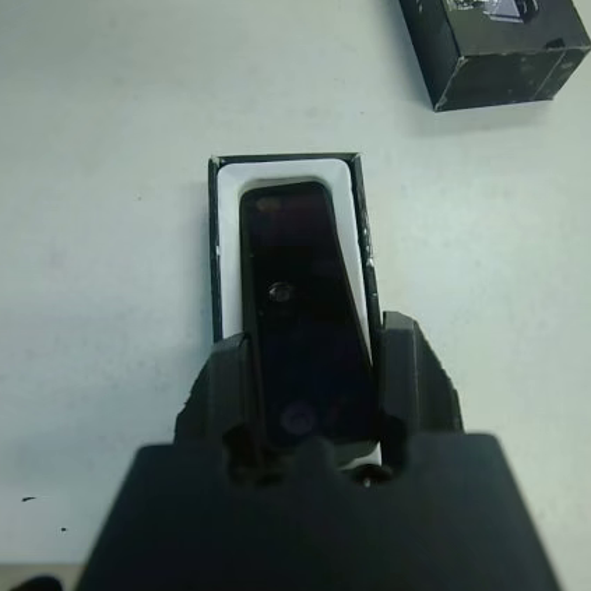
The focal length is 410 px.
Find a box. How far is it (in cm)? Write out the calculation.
Position in the image: (489, 45)
Edges: (417, 50), (585, 32)
Size in the image = sqrt((585 - 417)**2 + (50 - 32)**2) = 169 px
Actual size ~ 6.2 cm
Distance = focal length * actual size / size in the image = 410 * 6.2 / 169 = 15.0 cm
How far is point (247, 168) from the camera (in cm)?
13.0
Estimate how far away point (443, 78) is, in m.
0.156
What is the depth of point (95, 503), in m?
0.125
